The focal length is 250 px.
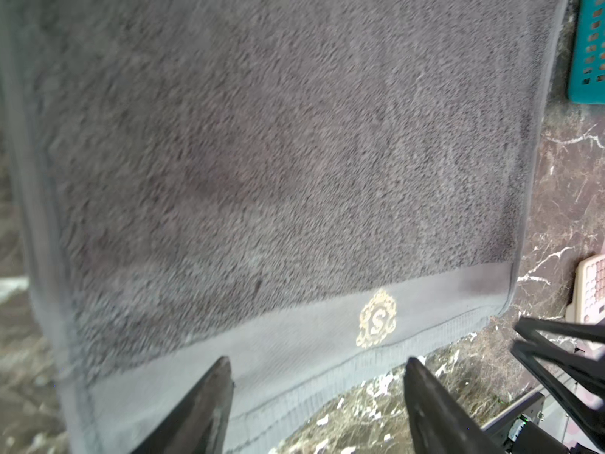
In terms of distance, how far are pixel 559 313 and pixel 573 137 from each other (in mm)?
293

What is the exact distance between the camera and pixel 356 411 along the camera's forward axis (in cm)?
24.1

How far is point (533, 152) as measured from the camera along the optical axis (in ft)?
0.96

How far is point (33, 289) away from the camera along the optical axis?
125 millimetres

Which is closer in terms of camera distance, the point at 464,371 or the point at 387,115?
the point at 387,115

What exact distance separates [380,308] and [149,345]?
0.17 meters

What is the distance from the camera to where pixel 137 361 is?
0.15 m

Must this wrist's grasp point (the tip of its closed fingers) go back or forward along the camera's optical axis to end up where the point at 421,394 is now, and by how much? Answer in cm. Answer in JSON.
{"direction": "back", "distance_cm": 1.8}

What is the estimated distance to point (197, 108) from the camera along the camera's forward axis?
0.14m

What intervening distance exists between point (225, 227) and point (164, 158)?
0.151 ft

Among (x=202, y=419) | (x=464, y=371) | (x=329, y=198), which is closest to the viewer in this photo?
(x=202, y=419)

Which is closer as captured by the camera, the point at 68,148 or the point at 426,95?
the point at 68,148

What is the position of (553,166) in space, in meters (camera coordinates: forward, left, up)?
(0.324, -0.339, 0.076)

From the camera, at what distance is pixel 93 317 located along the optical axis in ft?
0.45

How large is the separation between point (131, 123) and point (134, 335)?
10.5 centimetres

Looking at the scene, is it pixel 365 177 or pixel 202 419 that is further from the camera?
pixel 365 177

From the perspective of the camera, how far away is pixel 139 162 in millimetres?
131

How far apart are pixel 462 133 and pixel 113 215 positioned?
0.852 feet

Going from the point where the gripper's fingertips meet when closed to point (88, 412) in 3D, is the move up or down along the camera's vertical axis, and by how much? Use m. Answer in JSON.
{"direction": "down", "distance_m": 0.043}

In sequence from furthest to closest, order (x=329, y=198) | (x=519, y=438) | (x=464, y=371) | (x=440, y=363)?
1. (x=519, y=438)
2. (x=464, y=371)
3. (x=440, y=363)
4. (x=329, y=198)

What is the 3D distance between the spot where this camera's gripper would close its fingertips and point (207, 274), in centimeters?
8.9

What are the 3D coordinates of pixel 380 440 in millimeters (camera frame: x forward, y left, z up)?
(267, -84, -212)

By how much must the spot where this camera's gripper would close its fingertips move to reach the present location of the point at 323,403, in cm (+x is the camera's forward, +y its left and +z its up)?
(12.4, -1.4, -9.1)

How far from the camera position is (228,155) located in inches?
5.76

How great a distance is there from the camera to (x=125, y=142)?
127mm

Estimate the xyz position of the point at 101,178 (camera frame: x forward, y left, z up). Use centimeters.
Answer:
(12.6, 9.5, 2.1)

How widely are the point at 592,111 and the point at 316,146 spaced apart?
0.46 m
